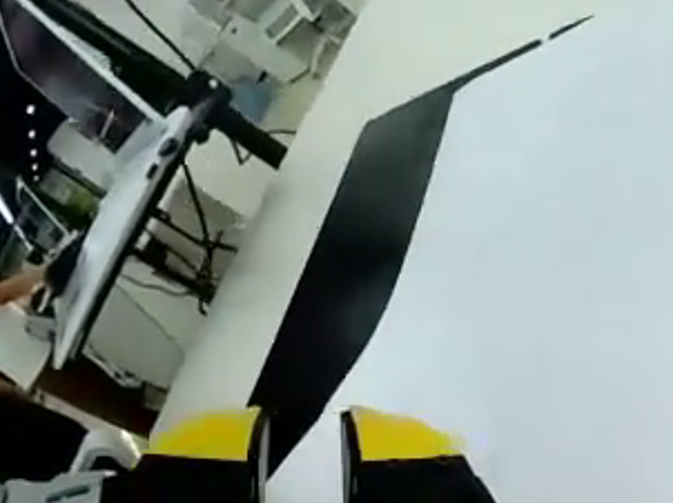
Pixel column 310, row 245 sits 37.2cm from the camera.
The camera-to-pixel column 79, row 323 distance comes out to 36.8cm.
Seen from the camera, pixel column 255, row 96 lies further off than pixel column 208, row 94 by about 308.3cm.
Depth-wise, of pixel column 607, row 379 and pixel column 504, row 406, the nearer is pixel column 607, row 379.
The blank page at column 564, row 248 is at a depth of 17.9cm.
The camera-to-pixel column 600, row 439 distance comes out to 12.6cm.
